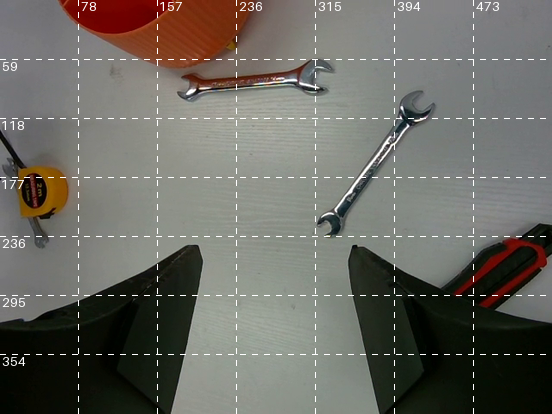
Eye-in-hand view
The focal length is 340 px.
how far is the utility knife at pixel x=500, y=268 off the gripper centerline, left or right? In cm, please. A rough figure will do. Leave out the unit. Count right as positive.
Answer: 16
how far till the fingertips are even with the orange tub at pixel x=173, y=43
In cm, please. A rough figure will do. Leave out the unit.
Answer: 18
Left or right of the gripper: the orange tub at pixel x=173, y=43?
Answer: left
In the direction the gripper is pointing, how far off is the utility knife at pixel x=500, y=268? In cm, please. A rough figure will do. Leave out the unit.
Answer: 4
